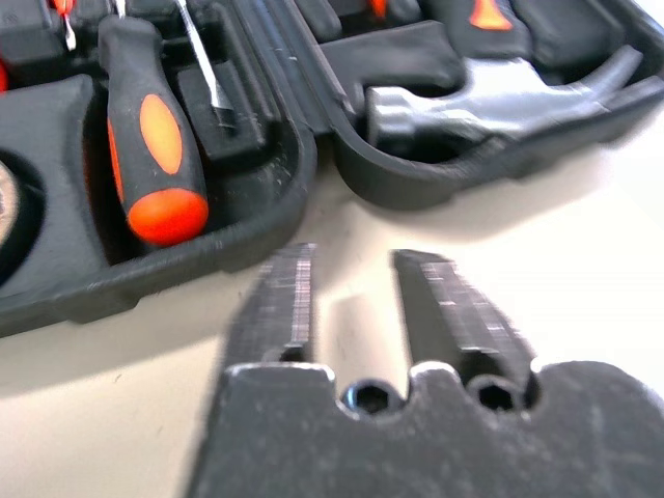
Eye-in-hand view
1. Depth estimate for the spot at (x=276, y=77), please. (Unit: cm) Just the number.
14.5
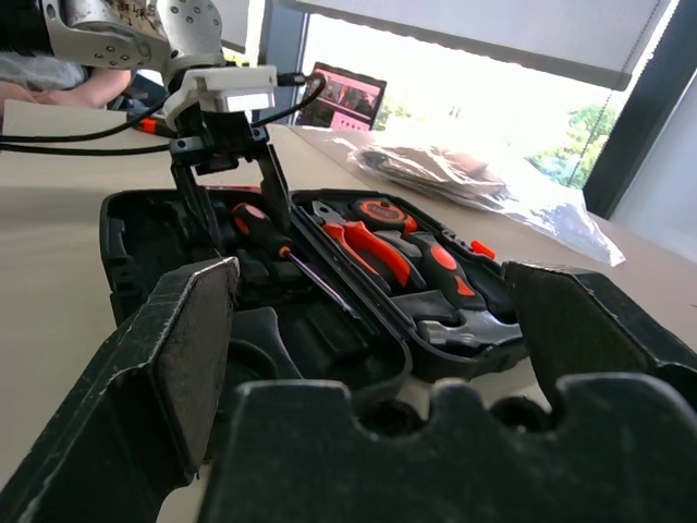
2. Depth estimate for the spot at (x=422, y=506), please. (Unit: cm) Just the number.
4.1
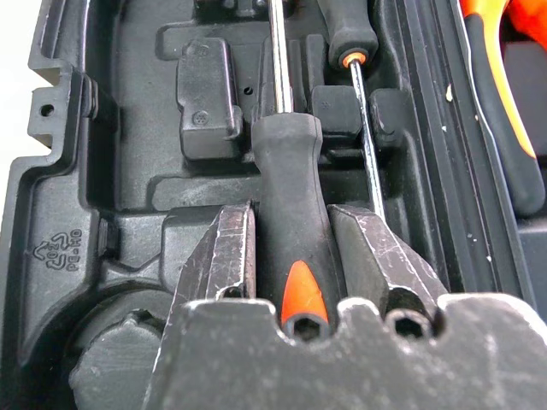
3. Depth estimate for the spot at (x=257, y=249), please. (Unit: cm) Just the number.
9.3
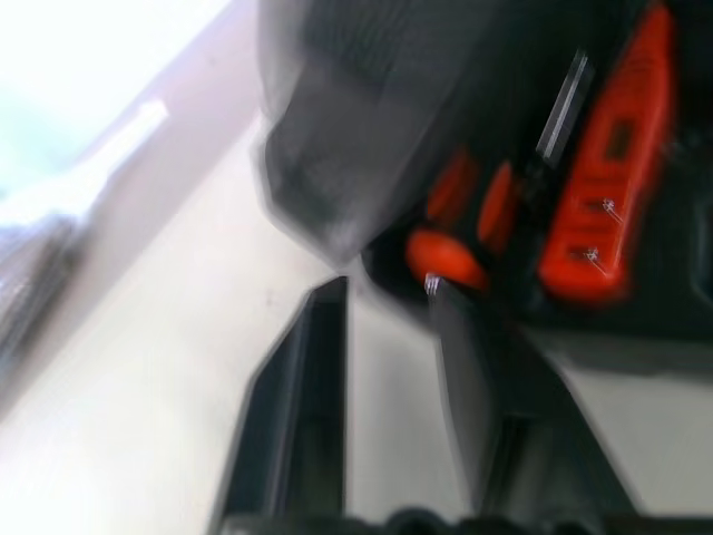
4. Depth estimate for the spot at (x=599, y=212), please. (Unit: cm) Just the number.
9.9
